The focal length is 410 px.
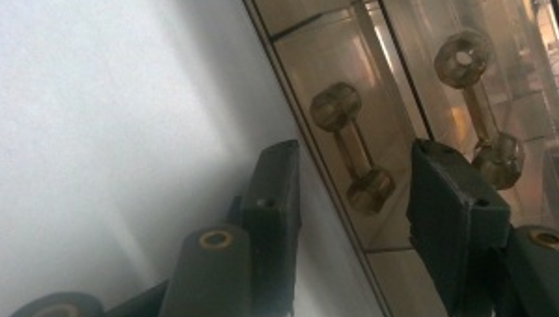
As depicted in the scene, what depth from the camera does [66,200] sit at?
0.07 meters

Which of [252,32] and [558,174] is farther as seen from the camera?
[252,32]

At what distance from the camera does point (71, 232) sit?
7.3cm

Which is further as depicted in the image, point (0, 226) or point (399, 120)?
point (399, 120)

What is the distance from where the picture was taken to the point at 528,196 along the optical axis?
89 mm

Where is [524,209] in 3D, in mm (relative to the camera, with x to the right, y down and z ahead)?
(55, 12, 86)

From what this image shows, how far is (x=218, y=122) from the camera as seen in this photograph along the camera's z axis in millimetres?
101

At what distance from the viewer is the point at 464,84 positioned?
3.51 inches

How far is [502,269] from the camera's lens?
0.206 feet

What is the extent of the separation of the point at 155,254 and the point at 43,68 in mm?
39

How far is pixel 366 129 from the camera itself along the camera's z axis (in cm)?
10.6

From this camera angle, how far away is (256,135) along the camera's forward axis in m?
0.11

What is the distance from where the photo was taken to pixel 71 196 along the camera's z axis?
74mm

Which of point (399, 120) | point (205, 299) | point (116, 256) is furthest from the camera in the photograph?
point (399, 120)

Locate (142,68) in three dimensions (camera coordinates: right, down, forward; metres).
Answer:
(-0.029, -0.019, 0.088)

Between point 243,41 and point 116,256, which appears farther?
point 243,41

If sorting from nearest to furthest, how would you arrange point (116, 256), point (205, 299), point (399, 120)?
point (205, 299) < point (116, 256) < point (399, 120)

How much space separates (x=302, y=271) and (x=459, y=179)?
0.183 ft

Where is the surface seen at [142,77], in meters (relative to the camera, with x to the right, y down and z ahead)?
(-0.028, -0.017, 0.088)

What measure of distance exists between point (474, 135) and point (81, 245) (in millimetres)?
85

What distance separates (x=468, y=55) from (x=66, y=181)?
0.09 m

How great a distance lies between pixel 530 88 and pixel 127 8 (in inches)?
3.49
